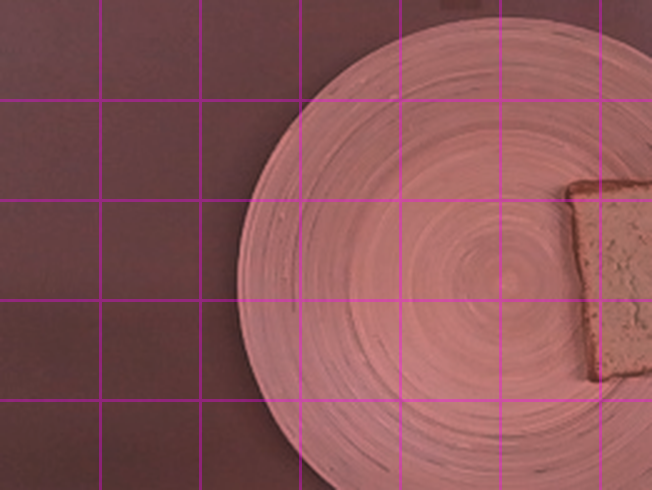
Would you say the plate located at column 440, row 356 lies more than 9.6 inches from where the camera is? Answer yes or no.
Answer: yes
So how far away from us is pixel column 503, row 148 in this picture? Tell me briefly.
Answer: Roughly 22 inches from the viewpoint.
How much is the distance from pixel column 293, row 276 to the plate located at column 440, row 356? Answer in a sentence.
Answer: I'd say 4 inches.
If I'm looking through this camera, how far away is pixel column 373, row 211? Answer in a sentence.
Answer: It's 22 inches away.
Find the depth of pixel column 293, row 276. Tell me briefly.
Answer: Roughly 22 inches.
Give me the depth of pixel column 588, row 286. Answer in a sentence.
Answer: Pixel column 588, row 286 sits about 21 inches away.
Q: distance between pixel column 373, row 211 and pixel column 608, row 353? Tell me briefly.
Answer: 6 inches
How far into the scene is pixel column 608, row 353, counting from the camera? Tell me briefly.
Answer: Approximately 21 inches.
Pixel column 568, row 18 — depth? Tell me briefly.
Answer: 22 inches.
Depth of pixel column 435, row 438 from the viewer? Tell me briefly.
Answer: About 22 inches from the camera.
